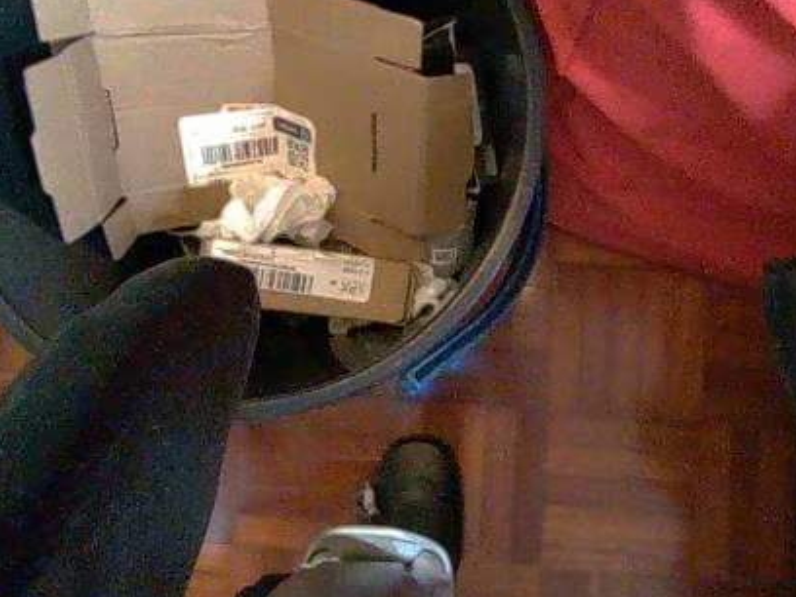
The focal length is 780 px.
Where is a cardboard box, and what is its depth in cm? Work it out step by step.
Location: (297, 279)
Endpoints: (302, 313), (309, 251)
Span in pixels = √((309 - 302)² + (313 - 251)²) = 62 px
Actual span ≈ 3.8 cm
Depth = focal length · actual span / span in pixels = 780 · 3.8 / 62 = 47.8 cm
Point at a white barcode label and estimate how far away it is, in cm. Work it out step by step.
Location: (242, 139)
Endpoints: (182, 148), (312, 134)
Span in pixels = √((312 - 182)² + (148 - 134)²) = 131 px
Actual span ≈ 8.3 cm
Depth = focal length · actual span / span in pixels = 780 · 8.3 / 131 = 49.4 cm
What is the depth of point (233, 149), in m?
0.510
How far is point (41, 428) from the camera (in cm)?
6.2
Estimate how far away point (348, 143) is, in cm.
48.4
